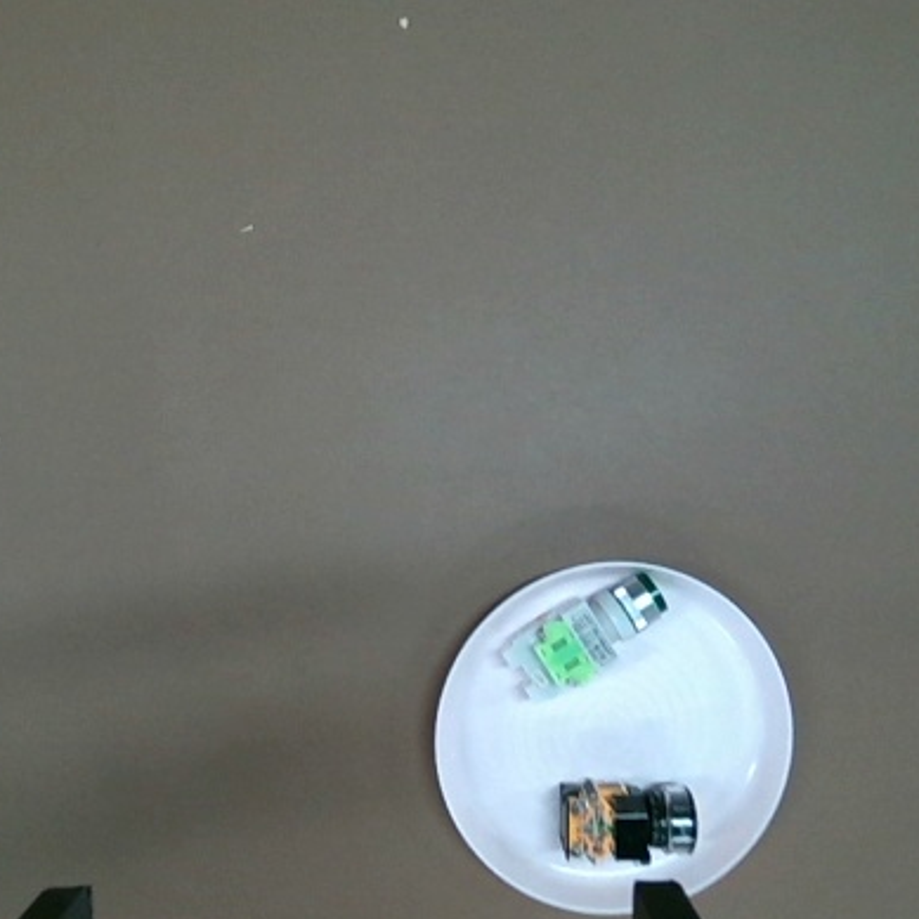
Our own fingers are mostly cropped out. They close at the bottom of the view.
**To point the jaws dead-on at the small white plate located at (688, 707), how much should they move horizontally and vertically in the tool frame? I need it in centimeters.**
It's 15 cm right and 5 cm down.

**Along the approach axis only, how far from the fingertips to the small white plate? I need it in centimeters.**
About 31 cm, forward only.

